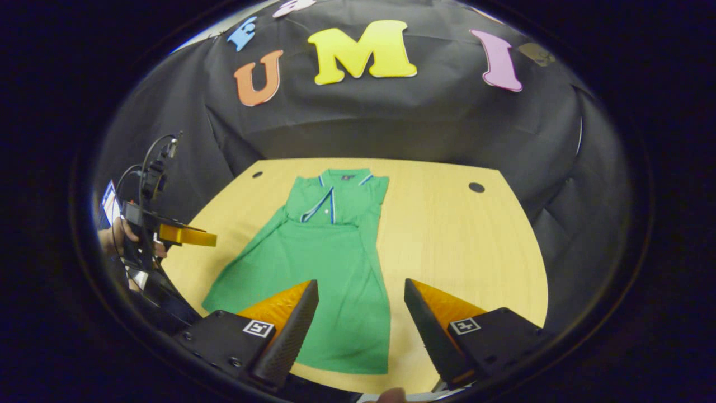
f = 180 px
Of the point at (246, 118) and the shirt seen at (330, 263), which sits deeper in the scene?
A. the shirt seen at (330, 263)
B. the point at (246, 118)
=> B
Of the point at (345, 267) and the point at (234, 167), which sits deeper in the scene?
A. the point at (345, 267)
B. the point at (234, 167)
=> B
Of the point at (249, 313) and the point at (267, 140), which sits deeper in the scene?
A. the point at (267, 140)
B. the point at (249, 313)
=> A
